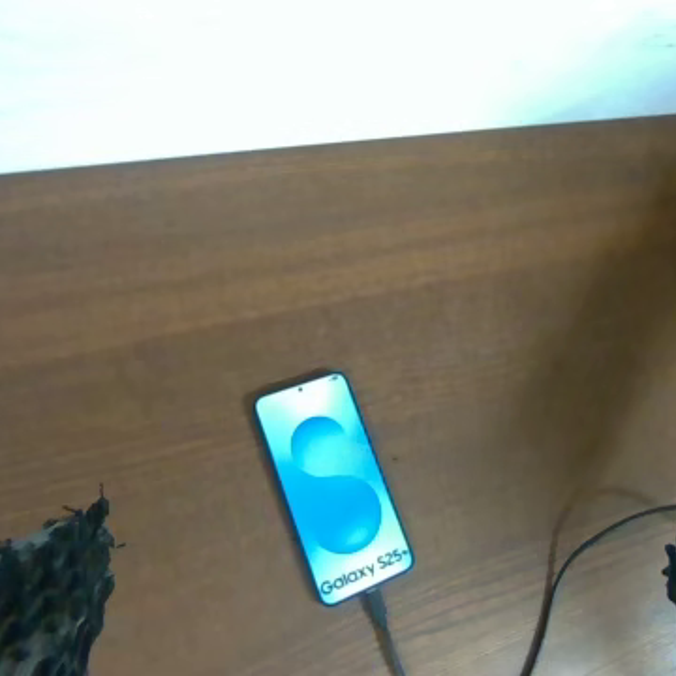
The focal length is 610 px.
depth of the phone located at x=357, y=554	44.0 centimetres
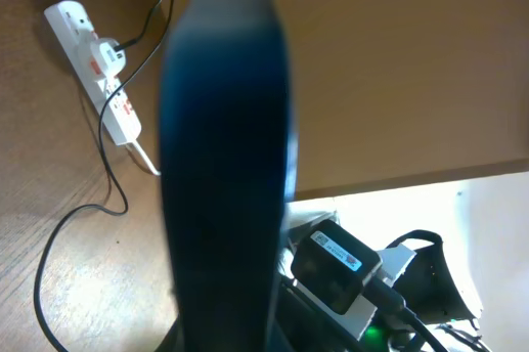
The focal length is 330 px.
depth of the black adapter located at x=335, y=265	18.9 centimetres
